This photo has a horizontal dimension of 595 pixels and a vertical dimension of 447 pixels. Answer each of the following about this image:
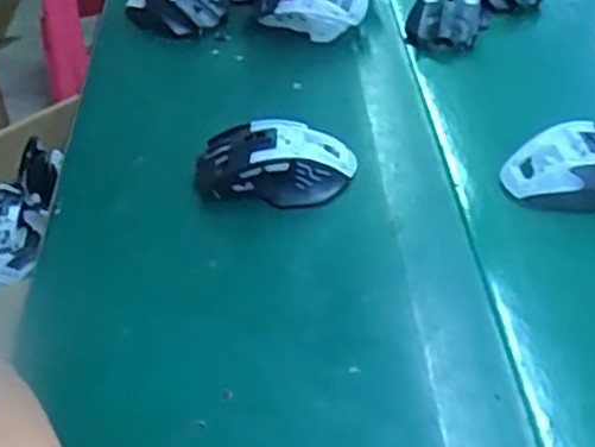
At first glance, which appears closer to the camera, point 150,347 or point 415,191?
point 150,347

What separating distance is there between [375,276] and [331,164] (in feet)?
0.346

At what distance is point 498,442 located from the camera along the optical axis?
15.38 inches

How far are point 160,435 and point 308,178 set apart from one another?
212 millimetres

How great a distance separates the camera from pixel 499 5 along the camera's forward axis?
758mm

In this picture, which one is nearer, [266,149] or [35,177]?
[266,149]

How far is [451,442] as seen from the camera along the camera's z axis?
391mm

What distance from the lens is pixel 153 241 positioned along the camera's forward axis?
1.721 ft

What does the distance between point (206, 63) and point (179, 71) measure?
0.028m

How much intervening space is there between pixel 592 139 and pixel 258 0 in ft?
1.194

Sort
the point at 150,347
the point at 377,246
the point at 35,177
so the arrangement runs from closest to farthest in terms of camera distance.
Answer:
1. the point at 150,347
2. the point at 377,246
3. the point at 35,177

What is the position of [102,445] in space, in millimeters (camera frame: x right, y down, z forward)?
(-105, 119, 401)

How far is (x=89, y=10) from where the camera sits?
185.9 centimetres

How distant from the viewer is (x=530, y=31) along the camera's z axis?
0.787 m

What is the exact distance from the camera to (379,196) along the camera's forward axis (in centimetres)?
54.1

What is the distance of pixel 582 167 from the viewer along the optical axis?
0.524 m

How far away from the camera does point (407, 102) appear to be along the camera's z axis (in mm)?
624

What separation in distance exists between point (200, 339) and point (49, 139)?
2.488 feet

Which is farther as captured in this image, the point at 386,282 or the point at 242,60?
the point at 242,60

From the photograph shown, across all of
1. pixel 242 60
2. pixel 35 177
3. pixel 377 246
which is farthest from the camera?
pixel 35 177

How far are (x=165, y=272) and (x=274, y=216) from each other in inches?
3.43

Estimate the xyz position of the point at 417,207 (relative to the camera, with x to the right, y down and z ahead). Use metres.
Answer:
(0.090, -0.012, 0.547)

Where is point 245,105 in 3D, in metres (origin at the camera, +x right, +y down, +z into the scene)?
(-0.045, -0.102, 0.640)
